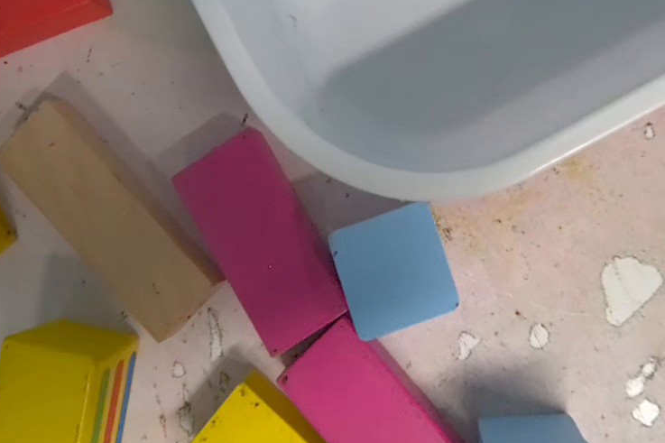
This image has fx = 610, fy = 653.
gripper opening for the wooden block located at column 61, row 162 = 0.03 m
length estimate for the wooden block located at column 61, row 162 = 0.08 m
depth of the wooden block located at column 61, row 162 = 0.19 m
